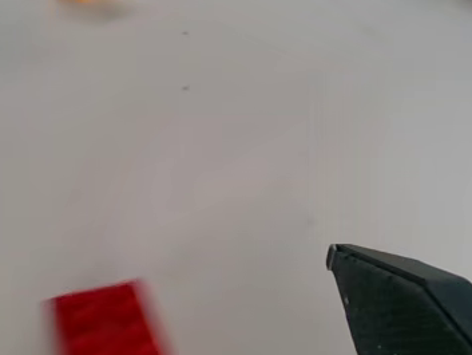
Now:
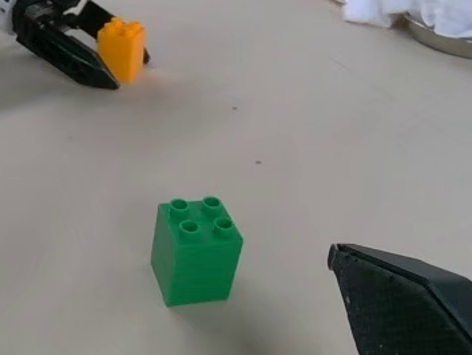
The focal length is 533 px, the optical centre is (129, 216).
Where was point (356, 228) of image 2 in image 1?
[260, 159]
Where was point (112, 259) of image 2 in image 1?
out of view
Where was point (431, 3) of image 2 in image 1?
out of view
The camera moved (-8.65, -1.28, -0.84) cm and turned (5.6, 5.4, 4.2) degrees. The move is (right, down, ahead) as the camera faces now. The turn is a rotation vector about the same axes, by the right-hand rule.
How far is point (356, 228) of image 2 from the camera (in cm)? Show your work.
Match in image 1: (260, 159)
Lens distortion: small
Corrected for the turn = (260, 159) rotated by (-5.6, -5.4, -4.2) degrees = (205, 204)
Parallax in x = 205 - 356 = -151 px
Pixels from centre = 205 - 129 = 76 px
Depth = (focal length * move right - pixels from centre * move ahead) / parallax = (533 * (-8.65) - 76 * (-0.84)) / (-151) = (-4610.45 - (-63.84)) / (-151) = -4546.61 / (-151) = 30.1 cm
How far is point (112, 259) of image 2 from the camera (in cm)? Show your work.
Match in image 1: out of view, so can't triangulate
Depth by eye ≈ 26.9 cm
